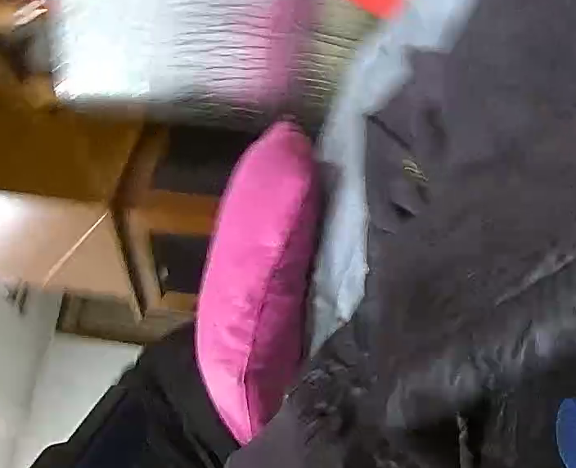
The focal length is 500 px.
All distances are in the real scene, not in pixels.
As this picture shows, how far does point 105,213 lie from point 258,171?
471 millimetres

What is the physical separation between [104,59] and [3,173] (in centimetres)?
35.0

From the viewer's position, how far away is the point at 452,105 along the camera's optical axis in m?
0.292

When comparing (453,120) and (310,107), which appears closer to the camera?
(453,120)

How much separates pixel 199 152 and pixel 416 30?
685mm

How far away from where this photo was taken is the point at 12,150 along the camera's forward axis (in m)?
1.008

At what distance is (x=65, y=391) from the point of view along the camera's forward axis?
360.8 centimetres

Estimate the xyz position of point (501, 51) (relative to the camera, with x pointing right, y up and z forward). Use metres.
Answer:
(0.102, 0.089, 0.217)

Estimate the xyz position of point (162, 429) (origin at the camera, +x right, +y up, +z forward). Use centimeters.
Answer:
(-22.4, -33.7, 81.0)

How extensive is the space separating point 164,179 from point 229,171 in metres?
0.132

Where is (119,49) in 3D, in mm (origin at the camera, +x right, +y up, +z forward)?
(-320, 342, 859)

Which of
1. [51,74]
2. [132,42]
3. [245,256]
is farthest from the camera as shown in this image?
[51,74]

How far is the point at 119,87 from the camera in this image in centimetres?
93.2

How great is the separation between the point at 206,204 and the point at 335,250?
0.493 metres

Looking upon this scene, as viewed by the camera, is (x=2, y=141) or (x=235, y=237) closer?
(x=235, y=237)

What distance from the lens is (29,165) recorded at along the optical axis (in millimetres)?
989

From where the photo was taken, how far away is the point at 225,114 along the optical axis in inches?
39.24

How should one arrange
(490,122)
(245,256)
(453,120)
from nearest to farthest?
(490,122) → (453,120) → (245,256)

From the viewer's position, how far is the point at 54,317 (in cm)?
385.5

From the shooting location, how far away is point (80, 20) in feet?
2.625

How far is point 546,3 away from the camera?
170 mm

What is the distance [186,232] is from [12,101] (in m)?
0.599

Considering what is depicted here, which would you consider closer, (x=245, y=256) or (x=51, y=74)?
(x=245, y=256)
